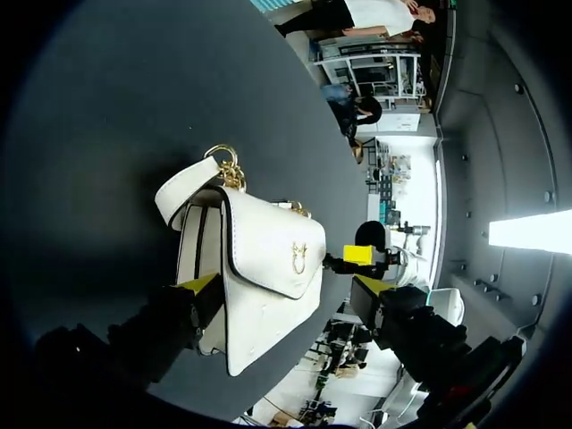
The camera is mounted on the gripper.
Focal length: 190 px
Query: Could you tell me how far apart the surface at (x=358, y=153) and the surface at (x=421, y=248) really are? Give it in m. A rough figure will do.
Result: About 4.23 m
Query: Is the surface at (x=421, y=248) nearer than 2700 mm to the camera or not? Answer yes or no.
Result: Yes
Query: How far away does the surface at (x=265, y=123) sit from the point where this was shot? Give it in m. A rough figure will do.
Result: About 0.23 m
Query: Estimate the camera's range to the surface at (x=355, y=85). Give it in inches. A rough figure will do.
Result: About 115 in
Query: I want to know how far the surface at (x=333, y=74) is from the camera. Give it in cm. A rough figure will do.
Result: About 290 cm
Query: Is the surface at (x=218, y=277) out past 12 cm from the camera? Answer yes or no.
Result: No
